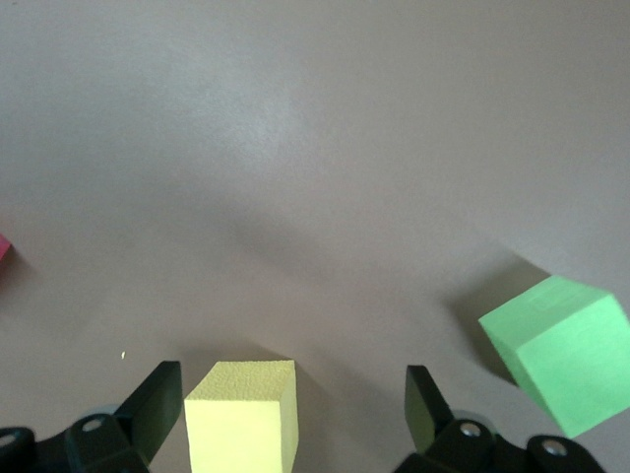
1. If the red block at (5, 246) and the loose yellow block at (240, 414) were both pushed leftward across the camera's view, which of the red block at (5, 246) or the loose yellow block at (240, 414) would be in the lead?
The red block.
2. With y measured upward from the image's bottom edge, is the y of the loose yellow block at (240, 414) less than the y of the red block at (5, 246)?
Yes.
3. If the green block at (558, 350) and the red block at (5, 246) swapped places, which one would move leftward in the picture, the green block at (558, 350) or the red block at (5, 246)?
The green block.
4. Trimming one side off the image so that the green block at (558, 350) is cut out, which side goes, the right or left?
Right.
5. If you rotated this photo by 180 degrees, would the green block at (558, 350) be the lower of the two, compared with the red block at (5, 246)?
No.
